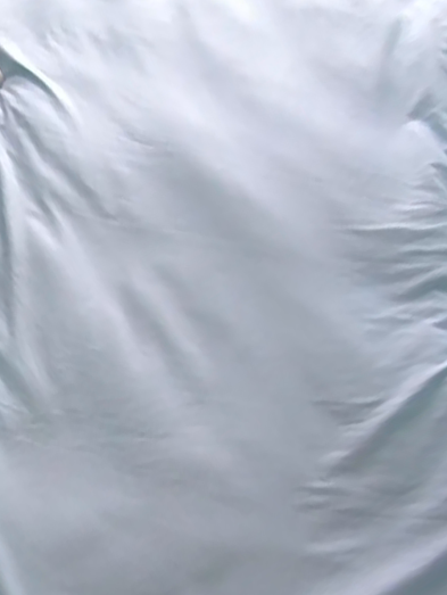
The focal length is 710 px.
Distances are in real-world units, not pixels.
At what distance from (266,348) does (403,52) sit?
71.7cm

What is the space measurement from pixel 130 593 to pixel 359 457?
31.6 centimetres

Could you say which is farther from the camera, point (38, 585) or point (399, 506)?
point (399, 506)

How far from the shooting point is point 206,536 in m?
0.797

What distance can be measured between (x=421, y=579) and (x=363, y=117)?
763 mm

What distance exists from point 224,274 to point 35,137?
410mm

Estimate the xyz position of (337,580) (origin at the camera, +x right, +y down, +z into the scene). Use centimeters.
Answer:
(12.7, 31.6, 77.4)

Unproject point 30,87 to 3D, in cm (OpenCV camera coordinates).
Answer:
(-33.5, -36.2, 123.8)

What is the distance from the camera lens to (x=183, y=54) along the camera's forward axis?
1325 millimetres

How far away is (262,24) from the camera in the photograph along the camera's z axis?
1.349 meters

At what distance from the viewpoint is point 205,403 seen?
35.26 inches

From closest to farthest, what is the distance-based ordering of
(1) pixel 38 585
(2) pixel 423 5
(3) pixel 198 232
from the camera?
(1) pixel 38 585 < (3) pixel 198 232 < (2) pixel 423 5

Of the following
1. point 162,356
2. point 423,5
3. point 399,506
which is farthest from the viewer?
point 423,5

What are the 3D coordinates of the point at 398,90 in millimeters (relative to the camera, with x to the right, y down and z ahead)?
(299, -353, 1283)

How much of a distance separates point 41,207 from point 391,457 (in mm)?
624

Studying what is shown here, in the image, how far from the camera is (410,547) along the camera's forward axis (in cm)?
80.7

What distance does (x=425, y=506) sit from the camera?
2.741ft

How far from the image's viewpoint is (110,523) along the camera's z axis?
80.2 centimetres

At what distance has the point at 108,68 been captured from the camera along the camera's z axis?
4.233ft

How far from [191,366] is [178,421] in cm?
8.2

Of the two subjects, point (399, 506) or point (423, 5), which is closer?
point (399, 506)

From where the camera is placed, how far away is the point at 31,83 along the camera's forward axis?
124.4cm

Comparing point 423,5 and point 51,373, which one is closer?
point 51,373
